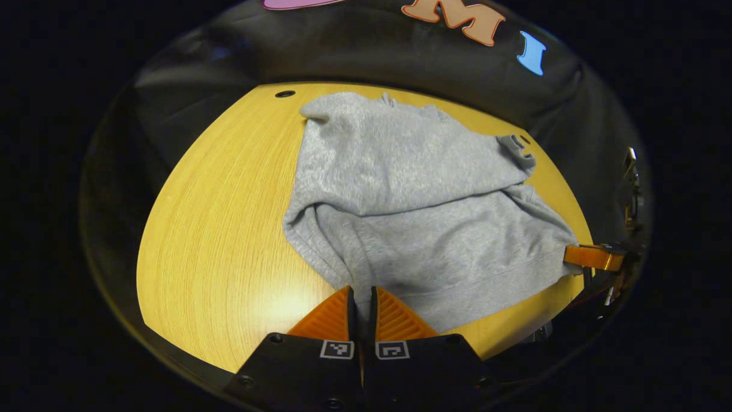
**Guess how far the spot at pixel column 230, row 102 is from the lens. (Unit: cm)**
39

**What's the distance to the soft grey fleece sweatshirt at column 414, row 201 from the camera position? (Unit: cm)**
20

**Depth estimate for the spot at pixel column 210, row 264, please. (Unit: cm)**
16

